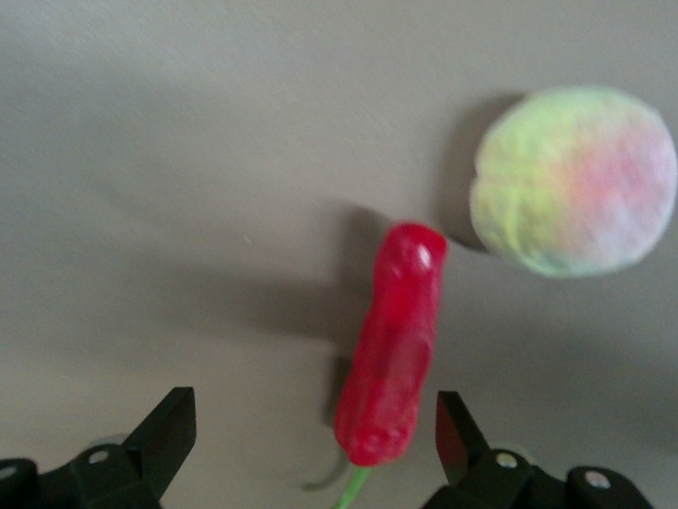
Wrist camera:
**Is it the peach-like fruit at pixel x=574, y=180 or pixel x=28, y=415 that's closer to the camera?**
peach-like fruit at pixel x=574, y=180

**Distance, pixel x=28, y=415 to the peach-like fruit at pixel x=574, y=180 (centimetres)? A rough figure will do.**
29

**How far back from the lens is the chili at pixel x=394, y=344 (centimetres)? A rough figure will do.**
18

**Which is nearer to the camera, would you say: pixel x=569, y=376 or pixel x=390, y=444?**
pixel x=390, y=444

